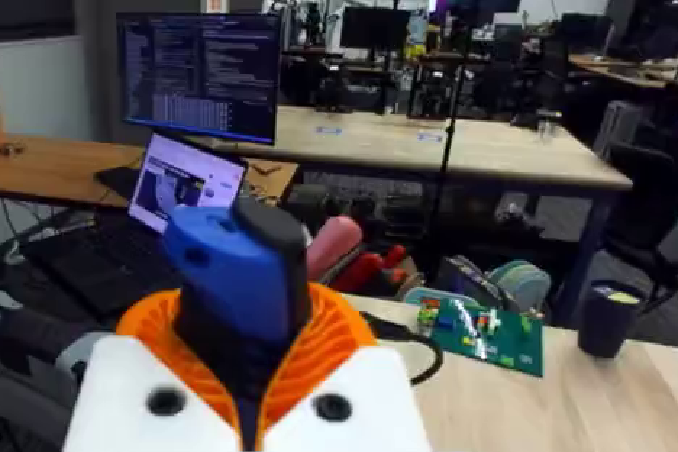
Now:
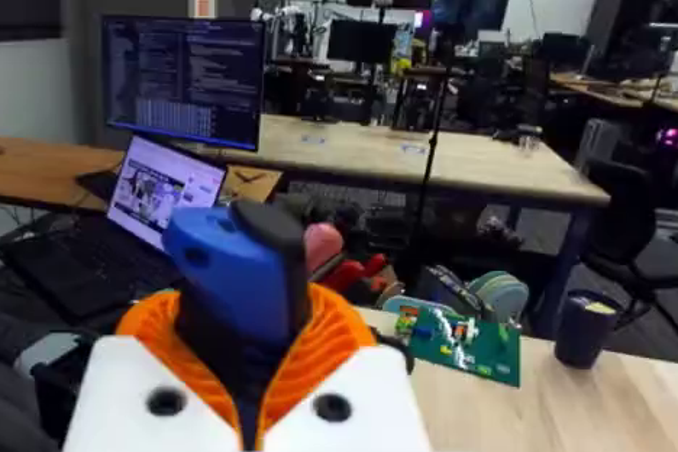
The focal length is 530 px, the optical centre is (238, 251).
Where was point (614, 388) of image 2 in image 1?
[639, 378]
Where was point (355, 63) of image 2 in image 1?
[369, 50]
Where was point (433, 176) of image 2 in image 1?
[451, 164]
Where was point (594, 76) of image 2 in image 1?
[615, 56]
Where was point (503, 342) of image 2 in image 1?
[525, 333]
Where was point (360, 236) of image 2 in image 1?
[377, 227]
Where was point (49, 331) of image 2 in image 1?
[87, 330]
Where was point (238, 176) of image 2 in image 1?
[255, 169]
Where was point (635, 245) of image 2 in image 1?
[658, 230]
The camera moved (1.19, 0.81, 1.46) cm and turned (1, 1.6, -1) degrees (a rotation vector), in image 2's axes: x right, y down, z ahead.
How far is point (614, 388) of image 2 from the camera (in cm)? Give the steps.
Same point in image 1: (639, 378)
Lens distortion: small
Corrected for the turn = (639, 378) rotated by (-1, -1.6, 1) degrees = (616, 392)
Disparity in y = 392 - 388 = 4 px, too small to triangulate
Estimated depth ~ 73.8 cm
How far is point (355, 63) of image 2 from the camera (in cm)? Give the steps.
Same point in image 1: (369, 50)
Lens distortion: small
Corrected for the turn = (369, 50) rotated by (-1, -1.6, 1) degrees = (356, 64)
Disparity in x = 356 - 355 = 1 px, too small to triangulate
Estimated depth ~ 396.2 cm
